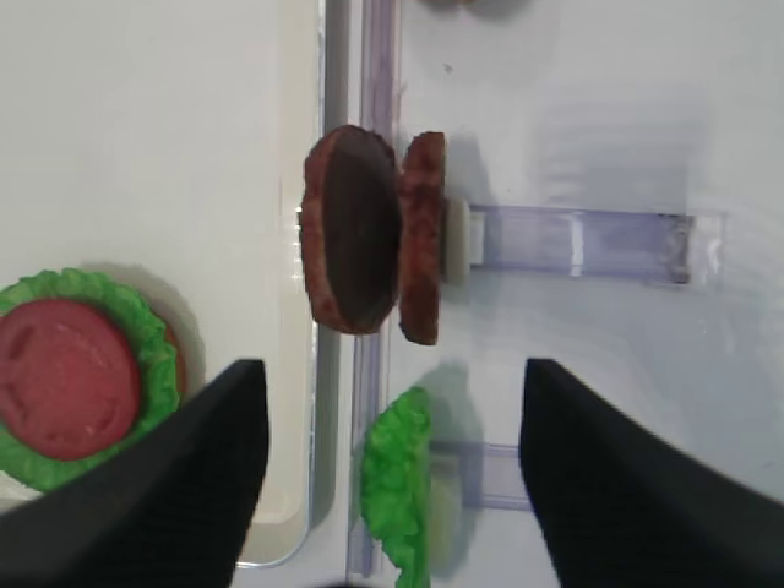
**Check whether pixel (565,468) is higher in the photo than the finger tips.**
no

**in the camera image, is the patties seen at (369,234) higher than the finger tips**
yes

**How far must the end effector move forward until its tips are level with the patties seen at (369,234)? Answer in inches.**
5.6in

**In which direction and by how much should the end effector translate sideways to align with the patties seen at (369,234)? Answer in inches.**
left 0.4in

